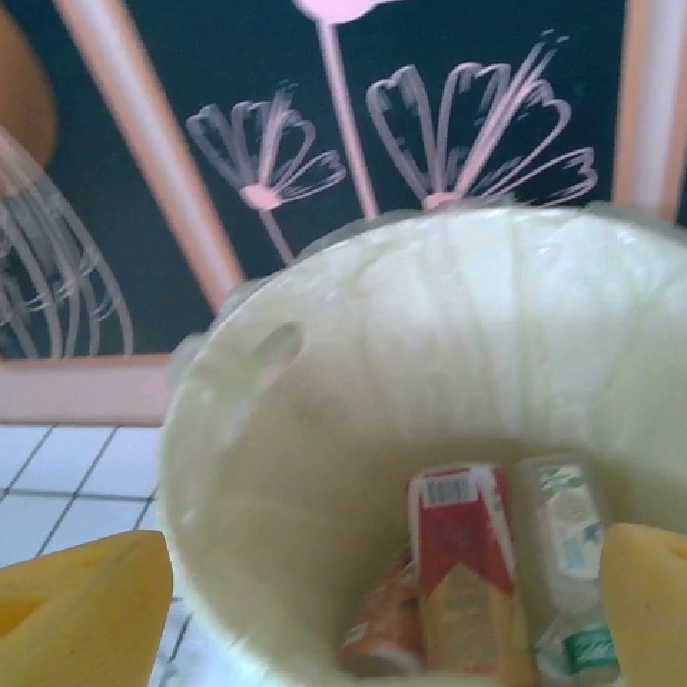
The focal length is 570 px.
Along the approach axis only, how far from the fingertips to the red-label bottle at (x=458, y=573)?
16.7 cm.
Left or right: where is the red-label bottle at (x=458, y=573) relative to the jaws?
Right.
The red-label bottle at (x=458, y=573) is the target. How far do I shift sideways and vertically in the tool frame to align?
Right by 4.8 cm; down by 19.0 cm.
